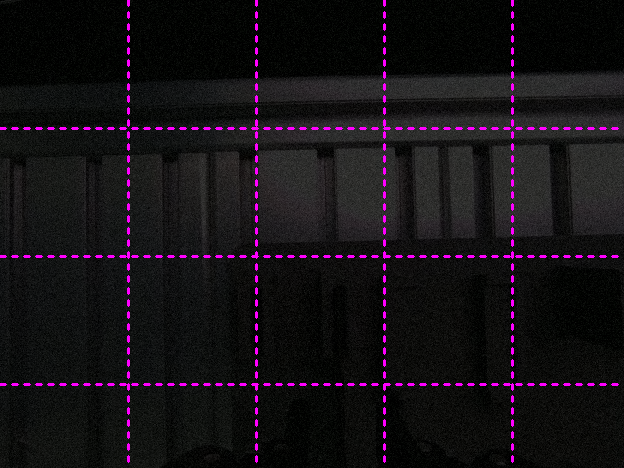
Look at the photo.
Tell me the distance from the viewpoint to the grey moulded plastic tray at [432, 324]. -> About 7.5 inches.
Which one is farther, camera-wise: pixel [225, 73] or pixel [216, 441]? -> Pixel [225, 73].
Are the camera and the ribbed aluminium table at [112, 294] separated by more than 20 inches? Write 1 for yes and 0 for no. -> 0
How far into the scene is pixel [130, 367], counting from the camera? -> Roughly 7.7 inches from the viewpoint.
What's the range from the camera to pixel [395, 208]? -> It's roughly 7.9 inches from the lens.
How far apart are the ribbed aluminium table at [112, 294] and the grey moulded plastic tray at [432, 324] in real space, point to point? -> I get 6.3 inches.
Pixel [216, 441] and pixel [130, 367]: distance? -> Best guess: 2.2 inches.
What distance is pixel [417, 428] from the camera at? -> Maybe 7.5 inches.
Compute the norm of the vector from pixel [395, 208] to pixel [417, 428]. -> Estimated: 4.3 inches.
